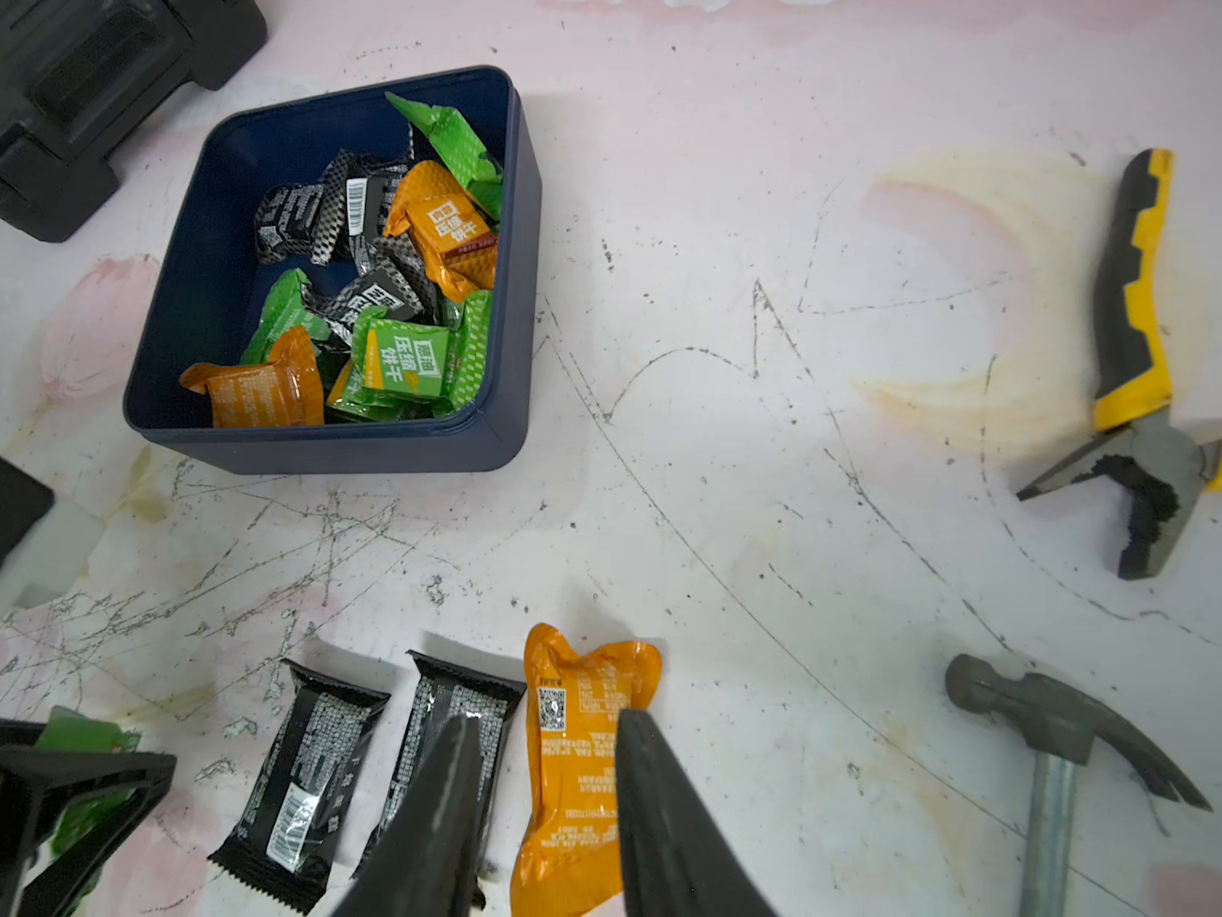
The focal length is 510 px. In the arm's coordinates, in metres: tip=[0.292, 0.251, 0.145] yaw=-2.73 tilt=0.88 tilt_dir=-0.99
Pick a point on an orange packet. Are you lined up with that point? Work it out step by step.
Orange packet: at (276, 393)
Going straight down, the gripper lands at: (599, 713)
Error right in the image ≈ -0.157 m
Error up in the image ≈ 0.134 m
Image right, in the arm's axes = (cos(yaw), sin(yaw)) = (cos(-2.73), sin(-2.73)) = (-0.916, -0.400)
Image up, in the arm's axes = (-sin(yaw), cos(yaw)) = (0.400, -0.916)
Move = error right · image right + error up · image up = -0.157 · (-0.916, -0.400) + 0.134 · (0.400, -0.916) = (0.197, -0.060) m
Target = tip + move = (0.292, 0.251) + (0.197, -0.060) = (0.489, 0.191) m
Distance to move = √(0.197² + (-0.060)²) = 0.206 m
Lined up (within 0.02 m)? 0.206 ≥ 0.02, so no
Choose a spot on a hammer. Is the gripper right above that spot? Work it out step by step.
Hammer: at (1055, 714)
Going straight down, the gripper lands at: (599, 713)
Error right in the image ≈ 0.150 m
Error up in the image ≈ 0.001 m
Image right, in the arm's axes = (cos(yaw), sin(yaw)) = (cos(-2.73), sin(-2.73)) = (-0.916, -0.400)
Image up, in the arm's axes = (-sin(yaw), cos(yaw)) = (0.400, -0.916)
Move = error right · image right + error up · image up = 0.150 · (-0.916, -0.400) + 0.001 · (0.400, -0.916) = (-0.137, -0.061) m
Target = tip + move = (0.292, 0.251) + (-0.137, -0.061) = (0.155, 0.190) m
Distance to move = √((-0.137)² + (-0.061)²) = 0.150 m
Lined up (within 0.02 m)? 0.150 ≥ 0.02, so no
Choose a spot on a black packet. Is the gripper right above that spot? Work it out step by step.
Black packet: at (276, 851)
Going straight down, the gripper lands at: (599, 713)
Error right in the image ≈ -0.133 m
Error up in the image ≈ -0.050 m
Image right, in the arm's axes = (cos(yaw), sin(yaw)) = (cos(-2.73), sin(-2.73)) = (-0.916, -0.400)
Image up, in the arm's axes = (-sin(yaw), cos(yaw)) = (0.400, -0.916)
Move = error right · image right + error up · image up = -0.133 · (-0.916, -0.400) + (-0.050) · (0.400, -0.916) = (0.102, 0.099) m
Target = tip + move = (0.292, 0.251) + (0.102, 0.099) = (0.394, 0.350) m
Distance to move = √(0.102² + 0.099²) = 0.142 m
Lined up (within 0.02 m)? 0.142 ≥ 0.02, so no
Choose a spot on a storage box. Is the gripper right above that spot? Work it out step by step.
Storage box: at (266, 147)
Going straight down, the gripper lands at: (599, 713)
Error right in the image ≈ -0.186 m
Error up in the image ≈ 0.284 m
Image right, in the arm's axes = (cos(yaw), sin(yaw)) = (cos(-2.73), sin(-2.73)) = (-0.916, -0.400)
Image up, in the arm's axes = (-sin(yaw), cos(yaw)) = (0.400, -0.916)
Move = error right · image right + error up · image up = -0.186 · (-0.916, -0.400) + 0.284 · (0.400, -0.916) = (0.284, -0.186) m
Target = tip + move = (0.292, 0.251) + (0.284, -0.186) = (0.576, 0.065) m
Distance to move = √(0.284² + (-0.186)²) = 0.339 m
Lined up (within 0.02 m)? 0.339 ≥ 0.02, so no
